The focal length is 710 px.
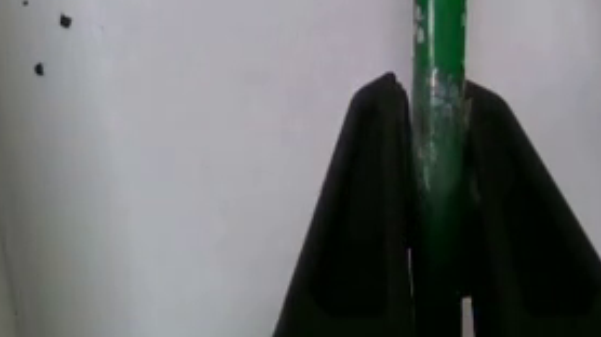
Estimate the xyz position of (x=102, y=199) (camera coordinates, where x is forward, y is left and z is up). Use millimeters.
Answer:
(201, 54, -8)

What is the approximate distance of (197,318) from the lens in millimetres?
199

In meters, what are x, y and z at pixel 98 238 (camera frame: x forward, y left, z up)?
(0.201, 0.055, -0.019)

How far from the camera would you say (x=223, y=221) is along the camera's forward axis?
20.1 centimetres

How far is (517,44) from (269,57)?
7.6 cm

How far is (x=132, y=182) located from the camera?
201 mm

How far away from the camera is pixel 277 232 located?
201 mm

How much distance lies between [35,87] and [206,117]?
0.156ft

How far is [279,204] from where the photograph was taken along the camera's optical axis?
0.202 meters

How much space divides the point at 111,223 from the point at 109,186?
10 millimetres

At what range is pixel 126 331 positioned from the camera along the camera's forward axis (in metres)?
0.199

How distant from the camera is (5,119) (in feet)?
0.666

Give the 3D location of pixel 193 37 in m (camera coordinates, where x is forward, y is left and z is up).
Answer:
(0.204, 0.031, 0.038)

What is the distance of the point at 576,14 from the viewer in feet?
0.687

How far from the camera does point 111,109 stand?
202 millimetres
